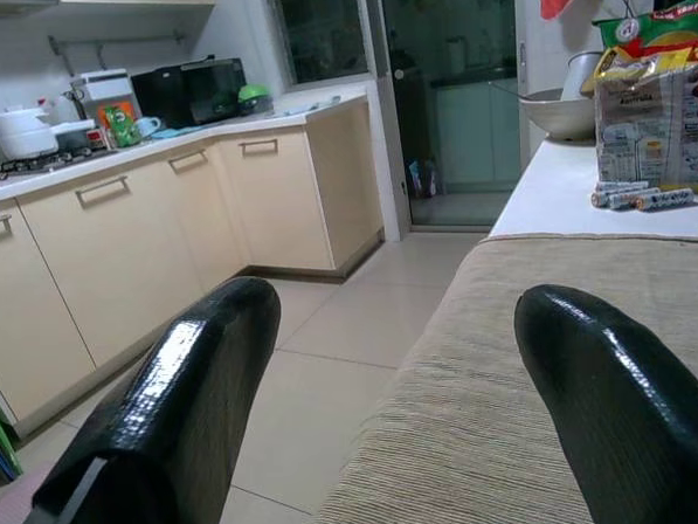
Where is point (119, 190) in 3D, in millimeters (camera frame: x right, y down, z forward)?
(-678, -213, 1404)

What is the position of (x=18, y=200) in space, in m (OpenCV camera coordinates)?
(-0.817, -0.152, 1.176)

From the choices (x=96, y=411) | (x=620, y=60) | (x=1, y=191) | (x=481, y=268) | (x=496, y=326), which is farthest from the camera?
(x=1, y=191)

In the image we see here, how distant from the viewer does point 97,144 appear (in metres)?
1.536

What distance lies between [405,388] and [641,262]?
205 millimetres

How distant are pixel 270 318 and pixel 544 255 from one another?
312 millimetres

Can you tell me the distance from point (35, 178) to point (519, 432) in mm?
1354

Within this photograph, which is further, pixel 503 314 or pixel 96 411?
pixel 503 314

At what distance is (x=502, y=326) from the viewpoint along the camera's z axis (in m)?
0.287

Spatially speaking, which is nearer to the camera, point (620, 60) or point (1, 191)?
point (620, 60)

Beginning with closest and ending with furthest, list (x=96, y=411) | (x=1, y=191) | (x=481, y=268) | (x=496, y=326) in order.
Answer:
(x=96, y=411) < (x=496, y=326) < (x=481, y=268) < (x=1, y=191)

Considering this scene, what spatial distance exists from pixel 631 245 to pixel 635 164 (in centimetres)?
14.0

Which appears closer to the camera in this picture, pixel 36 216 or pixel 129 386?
pixel 129 386

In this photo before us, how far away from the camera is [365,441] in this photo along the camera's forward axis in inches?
8.81

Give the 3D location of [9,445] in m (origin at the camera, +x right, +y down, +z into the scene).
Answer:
(-0.800, 0.432, 1.131)

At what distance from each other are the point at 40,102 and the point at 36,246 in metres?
0.555

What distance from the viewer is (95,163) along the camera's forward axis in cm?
132.8

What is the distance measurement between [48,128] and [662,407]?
1.672 meters

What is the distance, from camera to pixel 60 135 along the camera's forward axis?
1.451 m

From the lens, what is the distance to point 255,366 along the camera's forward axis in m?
0.095

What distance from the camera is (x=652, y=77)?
1.353ft

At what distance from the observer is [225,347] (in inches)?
2.94

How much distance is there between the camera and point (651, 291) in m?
0.292
